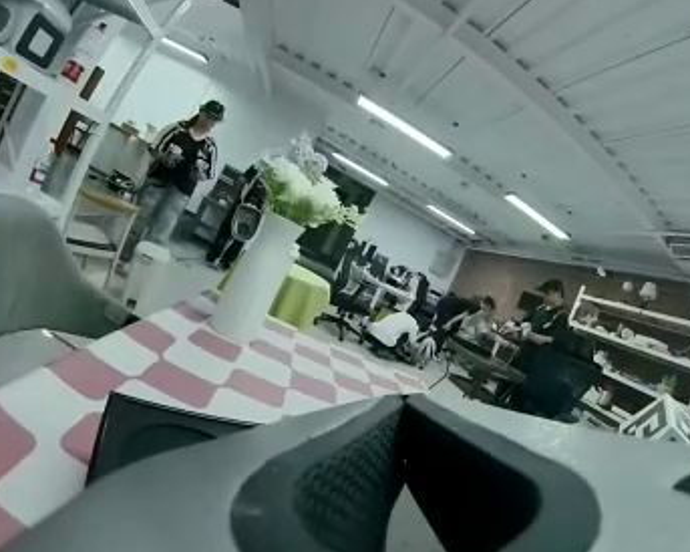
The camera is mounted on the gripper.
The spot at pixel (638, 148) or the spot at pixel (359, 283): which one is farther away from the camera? Looks like the spot at pixel (359, 283).
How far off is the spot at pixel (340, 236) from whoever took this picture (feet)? It's 19.1 feet away.
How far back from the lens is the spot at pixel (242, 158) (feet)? Somewhere near 14.3 feet.
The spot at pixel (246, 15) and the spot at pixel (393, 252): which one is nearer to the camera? The nearer one is the spot at pixel (246, 15).
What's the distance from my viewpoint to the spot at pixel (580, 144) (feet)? Close to 6.6 feet.
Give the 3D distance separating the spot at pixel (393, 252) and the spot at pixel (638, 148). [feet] Somewhere around 11.6 feet.
